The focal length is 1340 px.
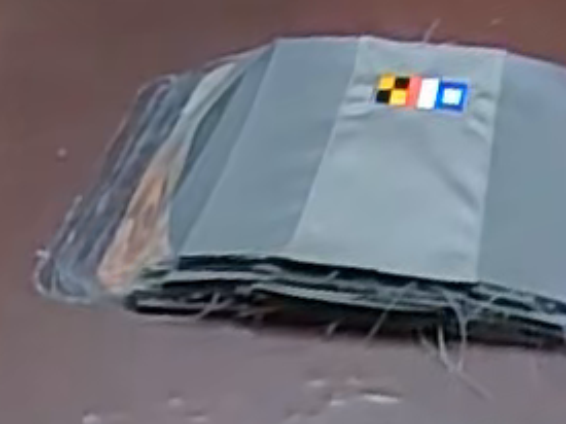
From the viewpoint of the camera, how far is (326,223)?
0.60 meters

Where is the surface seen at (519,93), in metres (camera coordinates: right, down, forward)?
(0.126, -0.063, 0.709)

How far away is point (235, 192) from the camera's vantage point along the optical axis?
2.023 ft

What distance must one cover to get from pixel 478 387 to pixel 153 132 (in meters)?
0.26

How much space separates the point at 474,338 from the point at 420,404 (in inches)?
1.65

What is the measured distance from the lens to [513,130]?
2.206 feet

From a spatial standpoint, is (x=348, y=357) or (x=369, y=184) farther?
(x=369, y=184)

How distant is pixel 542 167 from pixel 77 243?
22.2 cm

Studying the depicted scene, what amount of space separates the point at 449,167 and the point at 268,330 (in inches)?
5.15

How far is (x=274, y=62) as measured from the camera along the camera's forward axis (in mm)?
729

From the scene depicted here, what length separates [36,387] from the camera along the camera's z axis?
540 millimetres

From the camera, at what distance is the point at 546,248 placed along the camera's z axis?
1.898 ft

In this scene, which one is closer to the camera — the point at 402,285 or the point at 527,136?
the point at 402,285

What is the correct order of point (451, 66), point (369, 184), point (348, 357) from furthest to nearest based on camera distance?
1. point (451, 66)
2. point (369, 184)
3. point (348, 357)

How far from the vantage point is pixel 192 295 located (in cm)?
58.2

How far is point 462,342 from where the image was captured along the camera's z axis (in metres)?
0.56

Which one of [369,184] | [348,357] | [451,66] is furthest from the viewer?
[451,66]

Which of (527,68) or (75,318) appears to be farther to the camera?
(527,68)

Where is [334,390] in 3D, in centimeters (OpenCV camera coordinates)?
(2.1, 7.2, 54.1)

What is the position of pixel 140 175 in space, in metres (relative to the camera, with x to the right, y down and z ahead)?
(-0.071, -0.018, 0.676)

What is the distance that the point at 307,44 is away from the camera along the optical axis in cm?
74.0

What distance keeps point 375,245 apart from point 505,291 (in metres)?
0.06

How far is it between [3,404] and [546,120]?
1.018 ft
